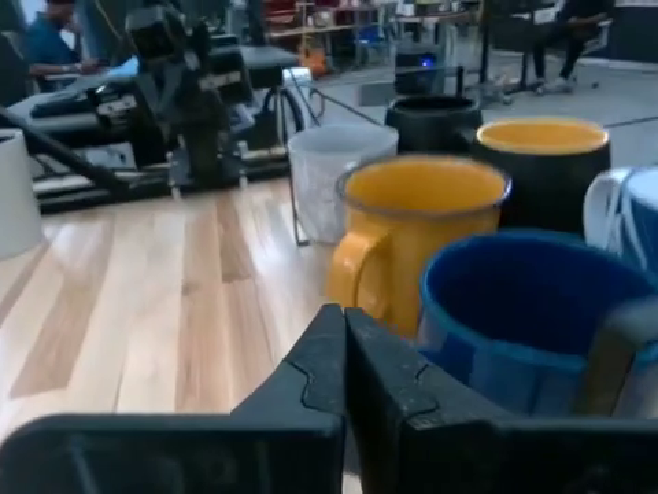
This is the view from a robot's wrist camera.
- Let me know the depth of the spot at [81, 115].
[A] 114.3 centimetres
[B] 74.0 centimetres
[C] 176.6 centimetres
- A
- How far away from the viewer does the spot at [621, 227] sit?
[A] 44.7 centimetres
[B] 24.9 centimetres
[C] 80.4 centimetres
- B
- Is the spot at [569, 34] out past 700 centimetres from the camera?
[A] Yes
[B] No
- B
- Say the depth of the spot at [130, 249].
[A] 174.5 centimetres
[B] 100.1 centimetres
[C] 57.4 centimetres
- C
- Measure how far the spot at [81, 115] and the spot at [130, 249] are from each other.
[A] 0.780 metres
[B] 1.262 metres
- A
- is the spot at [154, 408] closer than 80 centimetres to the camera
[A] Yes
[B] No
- A
